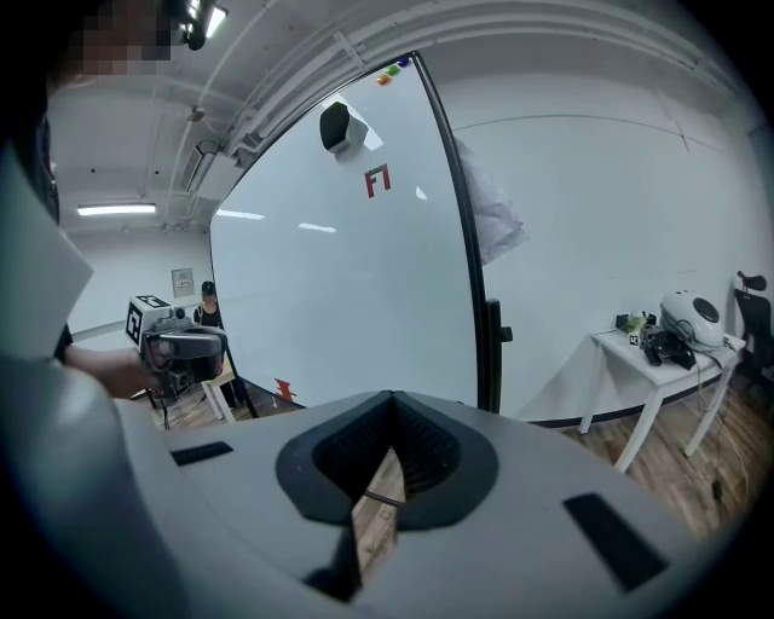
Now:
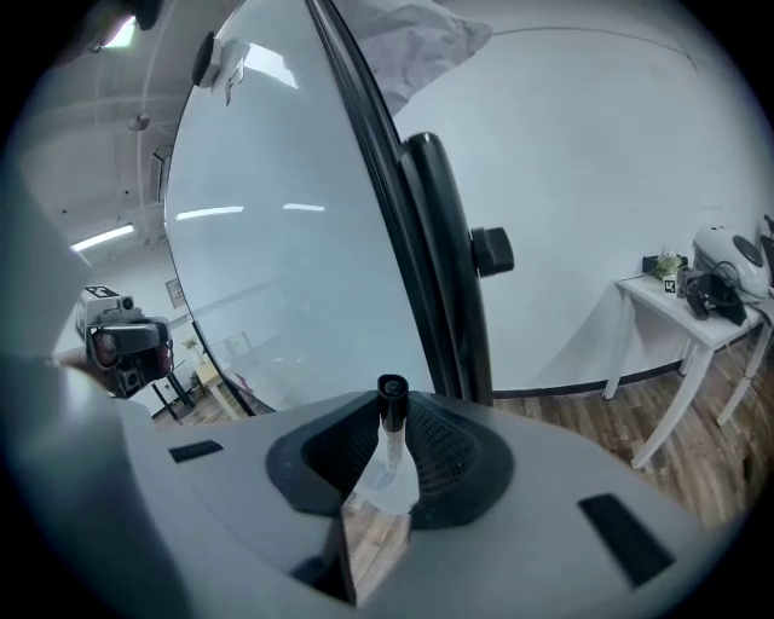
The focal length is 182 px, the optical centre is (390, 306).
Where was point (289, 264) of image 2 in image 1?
[415, 320]
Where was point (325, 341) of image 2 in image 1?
[423, 360]
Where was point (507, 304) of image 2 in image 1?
hidden
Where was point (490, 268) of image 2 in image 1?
[505, 340]
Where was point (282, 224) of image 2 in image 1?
[417, 301]
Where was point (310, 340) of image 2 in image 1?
[410, 359]
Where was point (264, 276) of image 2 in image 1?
[387, 320]
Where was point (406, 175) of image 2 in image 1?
[487, 310]
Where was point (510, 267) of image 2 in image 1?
[511, 340]
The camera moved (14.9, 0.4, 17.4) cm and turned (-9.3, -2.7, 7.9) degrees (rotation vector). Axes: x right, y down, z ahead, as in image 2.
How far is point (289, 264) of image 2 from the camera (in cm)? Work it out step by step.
In image 1: (415, 320)
Lens distortion: too large to triangulate
Depth: about 14.8 cm
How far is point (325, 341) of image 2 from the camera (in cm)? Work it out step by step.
In image 1: (423, 360)
Lens distortion: small
With the camera's turn undone = (423, 360) rotated by (9.3, 2.7, -7.9) degrees = (436, 324)
Shift in x = 436 - 325 = 111 px
Pixels from centre = 436 - 390 = 46 px
Depth = (focal length * move right - pixels from centre * move ahead) / shift = (182 * 14.9 - 46 * 17.4) / 111 = (2711.8 - 800.4) / 111 = 1911.4 / 111 = 17.2 cm
